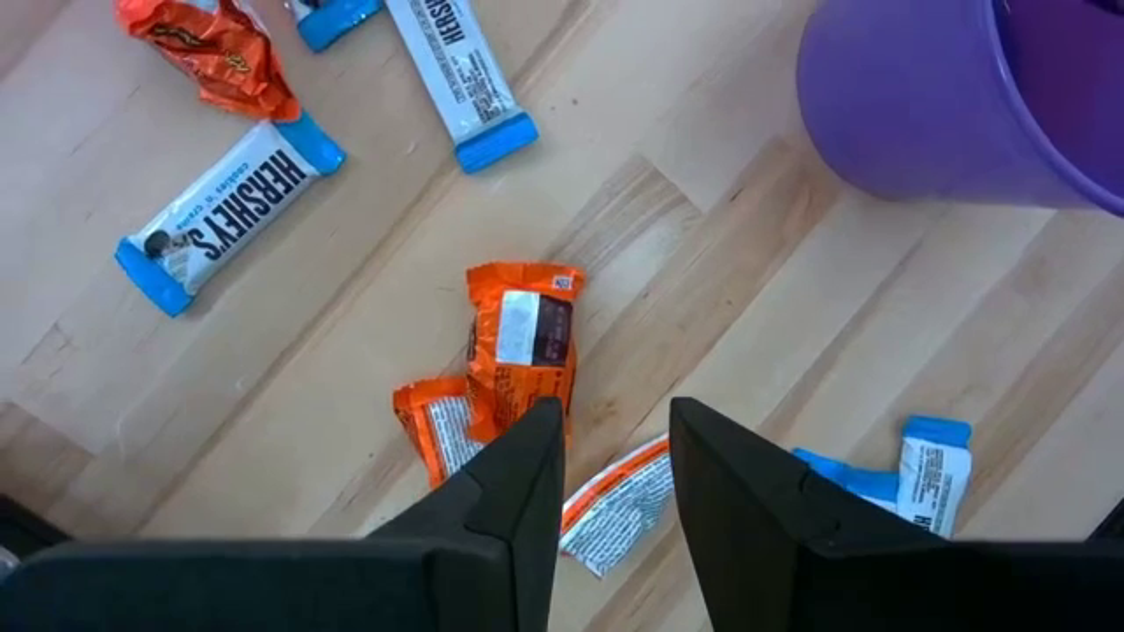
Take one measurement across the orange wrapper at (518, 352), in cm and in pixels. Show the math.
Physical size ≈ 4.3 cm
Opposite edges: (469, 352), (575, 352)
Size in pixels = 575 - 469 = 106 px
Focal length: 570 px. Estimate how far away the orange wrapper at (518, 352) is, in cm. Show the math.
Distance = focal length × physical size / size in pixels = 570 × 4.3 / 106 = 23.1 cm
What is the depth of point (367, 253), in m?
0.237
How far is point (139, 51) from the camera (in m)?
0.217
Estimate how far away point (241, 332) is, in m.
0.235
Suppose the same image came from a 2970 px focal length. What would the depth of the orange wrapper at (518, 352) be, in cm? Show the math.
Distance = focal length × physical size / size in pixels = 2970 × 4.3 / 106 = 120.5 cm
